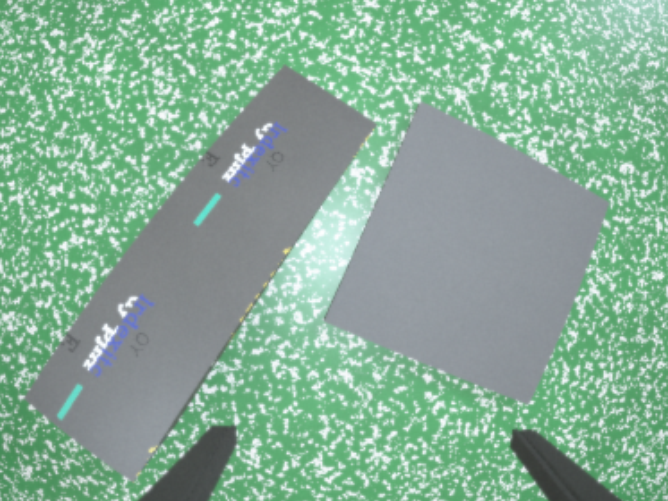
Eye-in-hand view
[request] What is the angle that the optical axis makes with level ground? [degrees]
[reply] 87°
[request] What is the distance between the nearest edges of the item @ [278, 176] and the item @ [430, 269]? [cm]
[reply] 1.1cm
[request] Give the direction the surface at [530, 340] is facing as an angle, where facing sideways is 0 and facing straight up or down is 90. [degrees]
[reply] 90°
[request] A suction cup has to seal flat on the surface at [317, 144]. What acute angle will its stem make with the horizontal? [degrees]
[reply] 71°
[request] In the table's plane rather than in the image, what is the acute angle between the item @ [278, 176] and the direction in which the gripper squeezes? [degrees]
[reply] 58°
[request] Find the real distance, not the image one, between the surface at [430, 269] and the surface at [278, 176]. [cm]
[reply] 6.2cm
